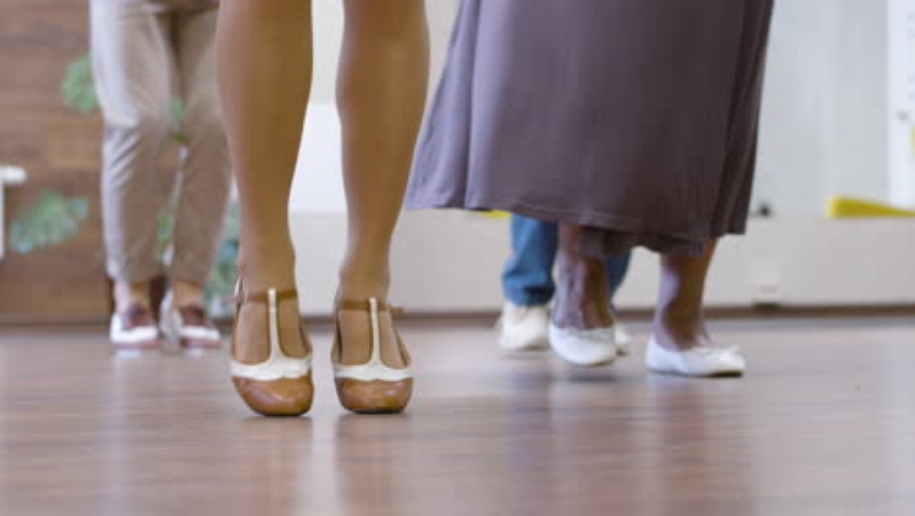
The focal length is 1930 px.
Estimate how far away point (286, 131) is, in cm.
227.0
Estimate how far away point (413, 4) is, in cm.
229.4
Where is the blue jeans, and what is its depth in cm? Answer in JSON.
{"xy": [540, 262], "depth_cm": 360.6}
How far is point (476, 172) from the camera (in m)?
2.652
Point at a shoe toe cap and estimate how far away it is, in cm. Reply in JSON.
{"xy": [276, 395], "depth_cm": 225.0}
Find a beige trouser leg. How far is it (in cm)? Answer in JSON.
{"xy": [200, 149], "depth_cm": 364.0}
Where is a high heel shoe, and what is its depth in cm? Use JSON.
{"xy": [276, 370], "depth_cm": 226.5}
